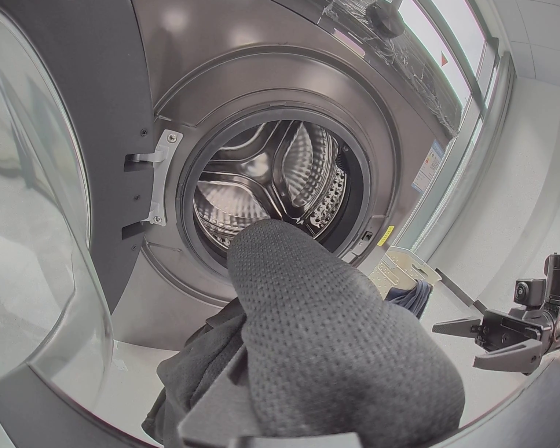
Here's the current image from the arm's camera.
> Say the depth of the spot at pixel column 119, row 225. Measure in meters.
0.16 m
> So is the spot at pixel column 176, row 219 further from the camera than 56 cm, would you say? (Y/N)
N
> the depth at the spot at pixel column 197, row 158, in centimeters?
21 cm
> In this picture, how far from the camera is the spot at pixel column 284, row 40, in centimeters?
16 cm
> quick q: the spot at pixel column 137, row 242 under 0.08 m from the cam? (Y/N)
N
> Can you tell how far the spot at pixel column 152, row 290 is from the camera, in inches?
11 in
